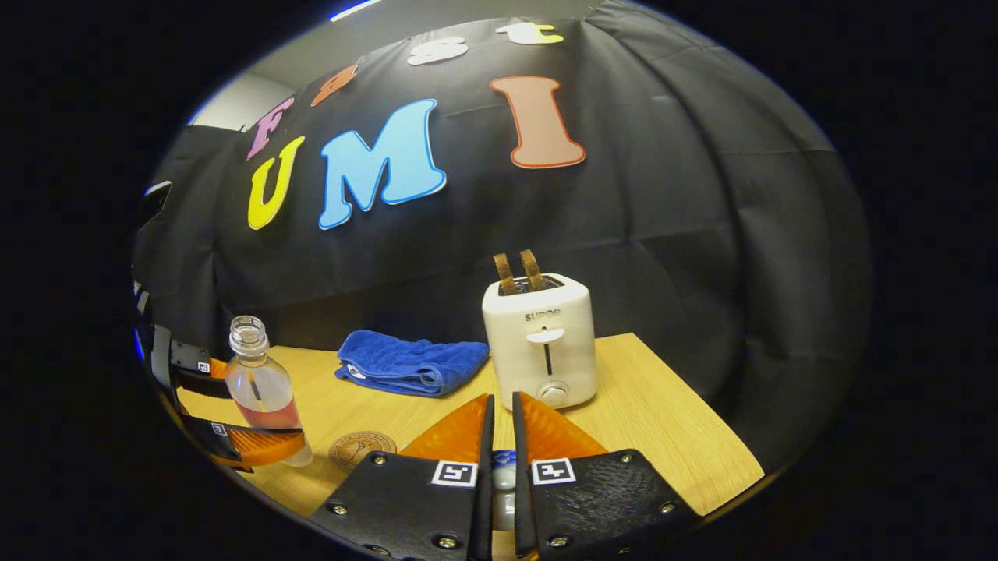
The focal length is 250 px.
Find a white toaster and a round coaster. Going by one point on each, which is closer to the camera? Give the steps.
White toaster: at (539, 322), depth: about 24.4 cm
Round coaster: at (355, 445), depth: about 19.8 cm
Depths: 19.8 < 24.4
Answer: round coaster
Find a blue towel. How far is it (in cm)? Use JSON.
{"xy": [400, 367], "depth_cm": 38.7}
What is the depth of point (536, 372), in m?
0.255
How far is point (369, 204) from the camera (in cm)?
45.4
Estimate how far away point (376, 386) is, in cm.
36.2
